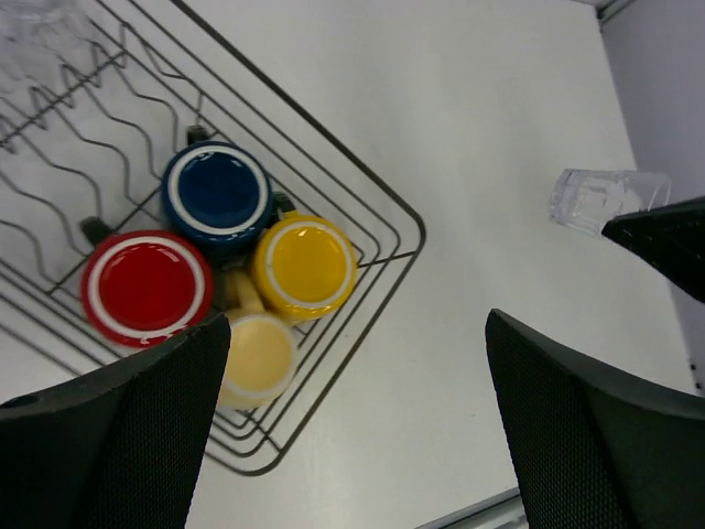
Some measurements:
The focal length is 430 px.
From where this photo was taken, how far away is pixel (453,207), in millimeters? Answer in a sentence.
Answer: Pixel (453,207) appears at a camera distance of 540 millimeters.
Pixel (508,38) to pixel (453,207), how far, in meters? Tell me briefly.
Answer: Straight-line distance, pixel (508,38) to pixel (453,207): 0.310 meters.
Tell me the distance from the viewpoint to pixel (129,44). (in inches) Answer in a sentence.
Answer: In camera coordinates, pixel (129,44) has a depth of 16.6 inches.
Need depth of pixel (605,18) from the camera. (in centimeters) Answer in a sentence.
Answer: The distance between the lens and pixel (605,18) is 79.0 centimeters.
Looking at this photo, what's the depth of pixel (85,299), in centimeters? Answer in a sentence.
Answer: From where the picture was taken, pixel (85,299) is about 27.4 centimeters away.
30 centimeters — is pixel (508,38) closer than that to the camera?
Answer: nope
